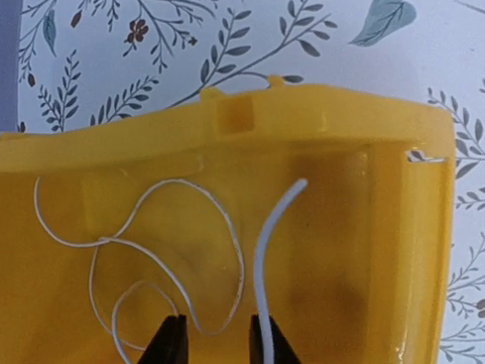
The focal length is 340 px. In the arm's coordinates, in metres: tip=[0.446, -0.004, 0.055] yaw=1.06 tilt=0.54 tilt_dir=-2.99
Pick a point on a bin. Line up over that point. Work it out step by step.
Bin: pixel (400, 272)
Where the gripper would land: (258, 275)
Gap right in the image ≈ 0.051 m
Gap up in the image ≈ 0.019 m
Image right, in the arm's axes = (cos(yaw), sin(yaw)) = (cos(1.06), sin(1.06)) = (0.489, 0.872)
Image up, in the arm's axes = (-sin(yaw), cos(yaw)) = (-0.872, 0.489)
Move = gap right * image right + gap up * image up = 0.051 * (0.489, 0.872) + 0.019 * (-0.872, 0.489) = (0.008, 0.054) m
New position = tip + move = (0.446, -0.004) + (0.008, 0.054) = (0.454, 0.050) m
Length of the move = sqrt(0.008^2 + 0.054^2) = 0.055 m
Lined up before moving (within 0.02 m)? 0.055 >= 0.02, so no
